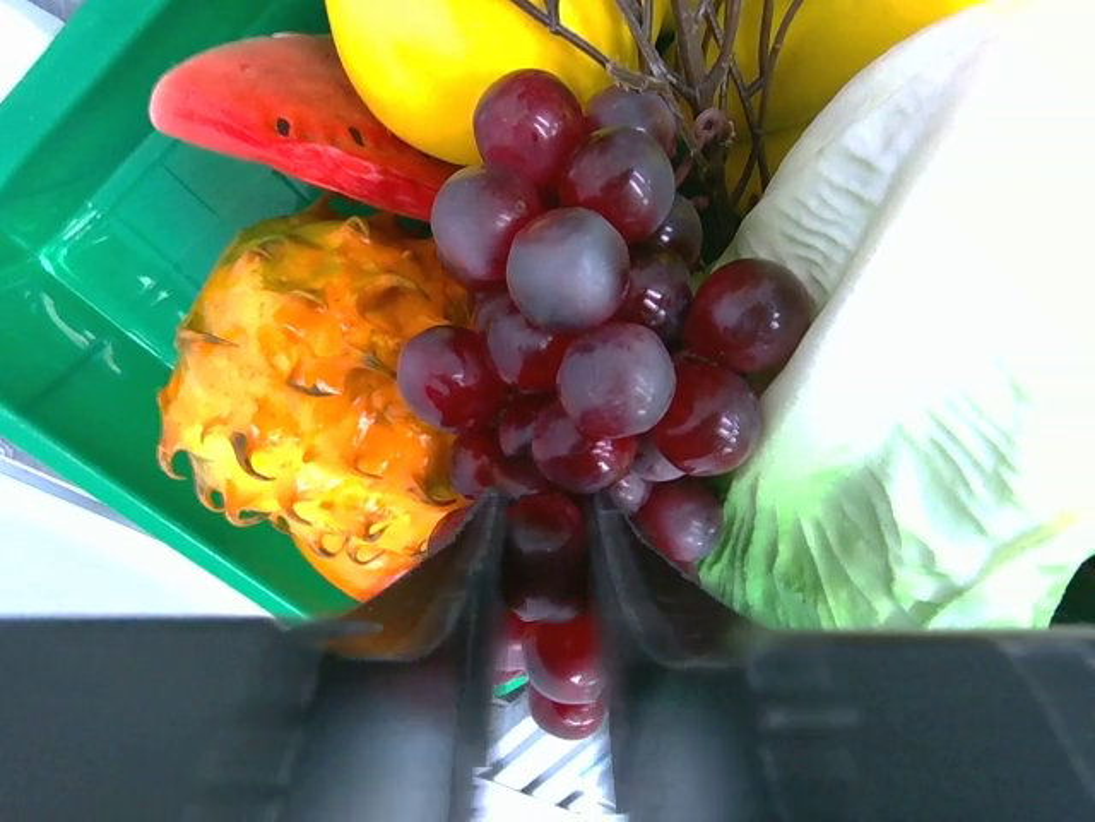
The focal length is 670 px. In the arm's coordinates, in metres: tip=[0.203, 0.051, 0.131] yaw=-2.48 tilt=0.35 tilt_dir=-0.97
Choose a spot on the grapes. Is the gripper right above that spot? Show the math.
Grapes: pixel (574, 326)
Where the gripper would land: (549, 497)
Error right in the picture ≈ 0.004 m
Error up in the picture ≈ 0.048 m
Picture right, in the arm's axes = (cos(yaw), sin(yaw)) = (cos(-2.48), sin(-2.48)) = (-0.789, -0.614)
Picture up, in the arm's axes = (-sin(yaw), cos(yaw)) = (0.614, -0.789)
Move = error right * picture right + error up * picture up = 0.004 * (-0.789, -0.614) + 0.048 * (0.614, -0.789) = (0.026, -0.040) m
Goal = tip + move = (0.203, 0.051) + (0.026, -0.040) = (0.229, 0.011) m
Length of the move = sqrt(0.026^2 + (-0.040)^2) = 0.048 m
Lined up (within 0.02 m)? 0.048 >= 0.02, so no
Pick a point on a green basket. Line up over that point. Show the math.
Green basket: pixel (86, 206)
Where the gripper would land: (549, 497)
Error right in the picture ≈ -0.157 m
Error up in the picture ≈ 0.038 m
Picture right, in the arm's axes = (cos(yaw), sin(yaw)) = (cos(-2.48), sin(-2.48)) = (-0.789, -0.614)
Picture up, in the arm's axes = (-sin(yaw), cos(yaw)) = (0.614, -0.789)
Move = error right * picture right + error up * picture up = -0.157 * (-0.789, -0.614) + 0.038 * (0.614, -0.789) = (0.147, 0.066) m
Goal = tip + move = (0.203, 0.051) + (0.147, 0.066) = (0.350, 0.117) m
Length of the move = sqrt(0.147^2 + 0.066^2) = 0.161 m
Lined up before moving (within 0.02 m)? 0.161 >= 0.02, so no
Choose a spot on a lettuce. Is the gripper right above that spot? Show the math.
Lettuce: pixel (924, 377)
Where the gripper would land: (549, 497)
Error right in the picture ≈ 0.057 m
Error up in the picture ≈ 0.044 m
Picture right, in the arm's axes = (cos(yaw), sin(yaw)) = (cos(-2.48), sin(-2.48)) = (-0.789, -0.614)
Picture up, in the arm's axes = (-sin(yaw), cos(yaw)) = (0.614, -0.789)
Move = error right * picture right + error up * picture up = 0.057 * (-0.789, -0.614) + 0.044 * (0.614, -0.789) = (-0.018, -0.070) m
Goal = tip + move = (0.203, 0.051) + (-0.018, -0.070) = (0.185, -0.019) m
Length of the move = sqrt((-0.018)^2 + (-0.070)^2) = 0.072 m
Lined up (within 0.02 m)? 0.072 >= 0.02, so no
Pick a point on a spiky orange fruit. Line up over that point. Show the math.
Spiky orange fruit: pixel (291, 411)
Where the gripper would land: (549, 497)
Error right in the picture ≈ -0.061 m
Error up in the picture ≈ 0.012 m
Picture right, in the arm's axes = (cos(yaw), sin(yaw)) = (cos(-2.48), sin(-2.48)) = (-0.789, -0.614)
Picture up, in the arm's axes = (-sin(yaw), cos(yaw)) = (0.614, -0.789)
Move = error right * picture right + error up * picture up = -0.061 * (-0.789, -0.614) + 0.012 * (0.614, -0.789) = (0.055, 0.028) m
Goal = tip + move = (0.203, 0.051) + (0.055, 0.028) = (0.258, 0.079) m
Length of the move = sqrt(0.055^2 + 0.028^2) = 0.062 m
Lined up before moving (within 0.02 m)? 0.062 >= 0.02, so no
